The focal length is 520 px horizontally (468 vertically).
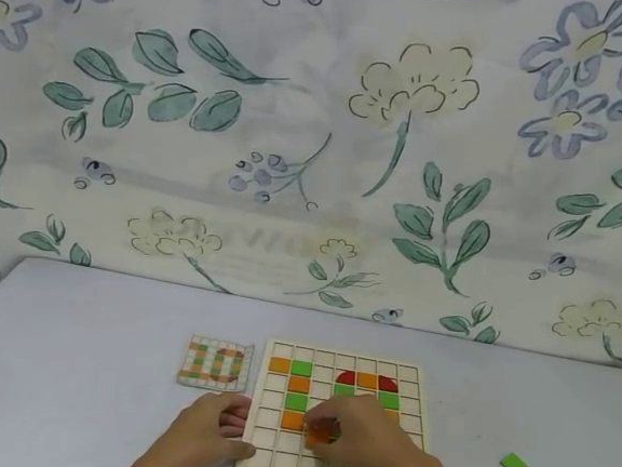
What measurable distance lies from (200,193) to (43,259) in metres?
0.287

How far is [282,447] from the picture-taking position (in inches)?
22.71

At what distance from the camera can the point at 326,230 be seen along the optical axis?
27.22 inches

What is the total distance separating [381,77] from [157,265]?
0.427 meters

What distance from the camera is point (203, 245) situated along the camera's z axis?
0.726m

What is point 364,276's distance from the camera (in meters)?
0.730

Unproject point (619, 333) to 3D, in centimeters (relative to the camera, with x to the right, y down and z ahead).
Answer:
(44.8, 16.0, 74.0)

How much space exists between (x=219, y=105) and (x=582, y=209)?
0.450 metres

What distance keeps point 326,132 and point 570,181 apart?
0.294 meters

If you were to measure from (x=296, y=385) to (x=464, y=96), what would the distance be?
424 mm

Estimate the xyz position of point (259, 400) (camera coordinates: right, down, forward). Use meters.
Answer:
(-0.063, 0.225, 0.623)

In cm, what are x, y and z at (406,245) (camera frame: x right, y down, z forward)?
(12.7, 1.9, 69.1)

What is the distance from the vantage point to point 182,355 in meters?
0.660

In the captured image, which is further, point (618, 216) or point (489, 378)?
point (489, 378)

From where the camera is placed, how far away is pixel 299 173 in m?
0.639

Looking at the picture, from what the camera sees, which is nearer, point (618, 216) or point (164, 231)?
point (618, 216)

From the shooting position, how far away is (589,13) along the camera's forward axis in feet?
1.619

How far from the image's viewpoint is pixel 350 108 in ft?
1.907

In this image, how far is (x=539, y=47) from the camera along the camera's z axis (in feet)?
1.686

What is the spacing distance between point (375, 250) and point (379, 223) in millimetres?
50
